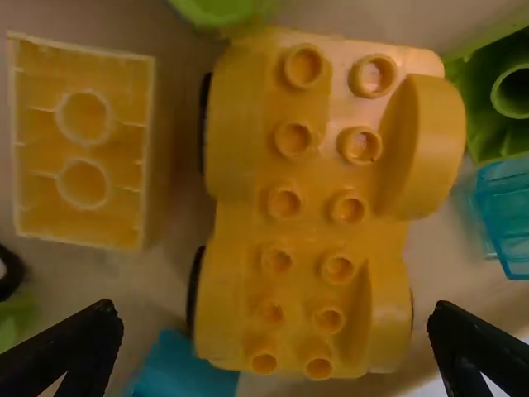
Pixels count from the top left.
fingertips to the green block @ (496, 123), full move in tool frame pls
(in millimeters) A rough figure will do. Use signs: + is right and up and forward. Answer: +63, +53, +21
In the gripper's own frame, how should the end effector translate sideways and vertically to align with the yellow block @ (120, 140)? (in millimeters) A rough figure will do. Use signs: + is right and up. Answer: -37, +52
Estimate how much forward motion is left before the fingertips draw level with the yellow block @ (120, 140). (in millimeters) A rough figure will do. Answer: 6
